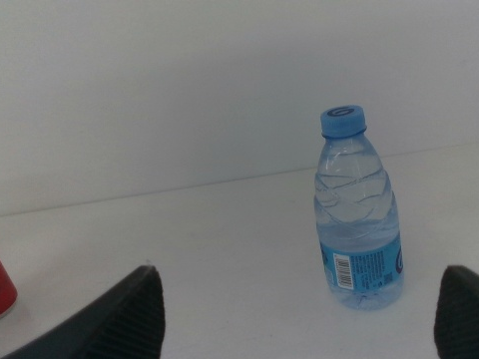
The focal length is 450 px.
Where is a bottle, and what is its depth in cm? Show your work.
Location: (354, 200)
Opposite edges: (345, 106), (366, 309)
Span in pixels = √((366 − 345)² + (309 − 106)²) = 204 px
Real span ≈ 16.3 cm
Distance = focal length × real span ÷ span in pixels = 450 × 16.3 ÷ 204 = 36.0 cm
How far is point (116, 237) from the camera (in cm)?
55.0
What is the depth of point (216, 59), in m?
0.590
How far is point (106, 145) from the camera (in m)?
0.658
